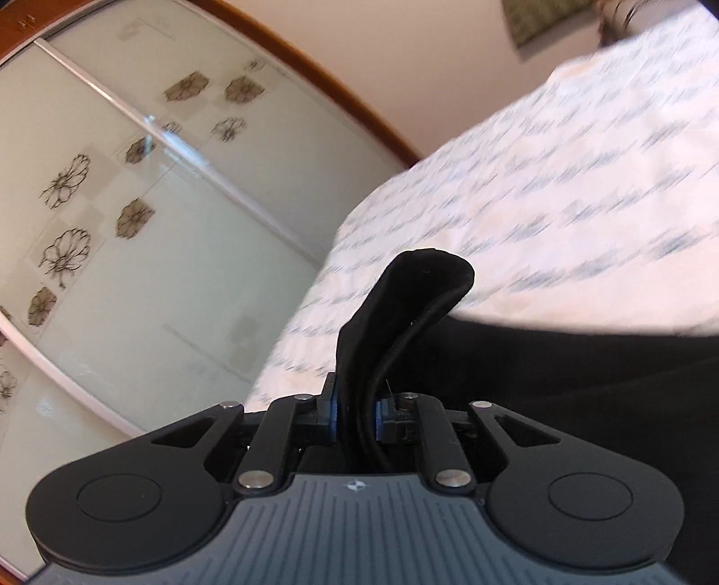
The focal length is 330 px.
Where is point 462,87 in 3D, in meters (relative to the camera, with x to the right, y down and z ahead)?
(0.423, -0.878, 1.110)

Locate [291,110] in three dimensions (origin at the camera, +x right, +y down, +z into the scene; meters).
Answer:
(-0.273, -0.794, 1.194)

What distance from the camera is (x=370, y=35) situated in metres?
1.05

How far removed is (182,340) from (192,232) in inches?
12.23

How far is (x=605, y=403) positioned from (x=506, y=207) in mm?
253

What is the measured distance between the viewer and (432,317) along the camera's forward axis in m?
0.13

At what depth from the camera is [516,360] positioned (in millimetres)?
200

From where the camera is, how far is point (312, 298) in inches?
25.12

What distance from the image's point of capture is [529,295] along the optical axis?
241mm

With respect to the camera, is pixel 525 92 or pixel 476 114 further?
pixel 476 114

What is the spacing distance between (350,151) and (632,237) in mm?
1312

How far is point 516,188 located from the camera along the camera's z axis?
335 millimetres

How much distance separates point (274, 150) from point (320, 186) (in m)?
0.22

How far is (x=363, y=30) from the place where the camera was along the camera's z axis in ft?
3.42

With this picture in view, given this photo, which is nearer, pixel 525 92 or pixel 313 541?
pixel 313 541

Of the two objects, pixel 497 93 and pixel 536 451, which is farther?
pixel 497 93

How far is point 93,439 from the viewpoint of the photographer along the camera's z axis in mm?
621

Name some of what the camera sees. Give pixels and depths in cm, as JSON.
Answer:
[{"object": "frosted wardrobe door", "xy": [135, 216], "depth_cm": 77.6}, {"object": "black pants", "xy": [405, 297], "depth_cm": 14.0}, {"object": "white bedspread", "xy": [562, 203], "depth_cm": 26.2}]
